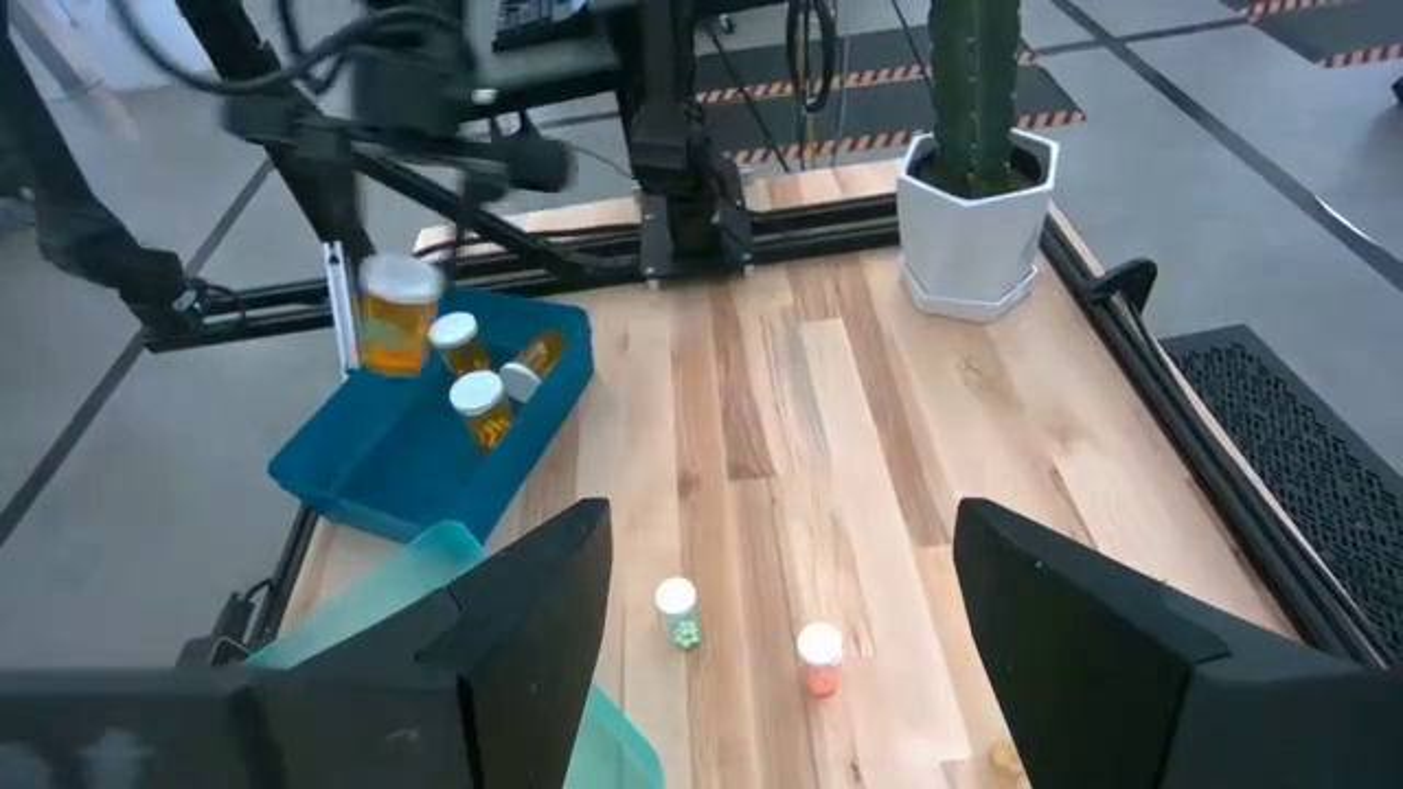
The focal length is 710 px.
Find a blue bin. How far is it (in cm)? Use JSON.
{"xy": [382, 463], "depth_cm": 66.7}
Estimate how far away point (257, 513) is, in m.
1.757
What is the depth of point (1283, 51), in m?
2.906
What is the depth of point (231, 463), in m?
1.889
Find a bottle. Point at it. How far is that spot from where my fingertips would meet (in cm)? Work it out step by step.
Where the fingertips would meet: pixel (777, 516), depth ~ 10.9 cm
Bottle: pixel (474, 395), depth ~ 61.5 cm
Forward = object depth - fingertip depth = 61.5 - 10.9 = 50.6 cm
Right of the fingertips ~ -21.4 cm
Down from the fingertips ~ -1.8 cm
Distance = sqrt(forward**2 + right**2 + down**2) = sqrt(50.6**2 + (-21.4)**2 + (-1.8)**2) = 55.0 cm
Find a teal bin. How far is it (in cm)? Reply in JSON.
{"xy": [601, 757], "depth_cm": 46.2}
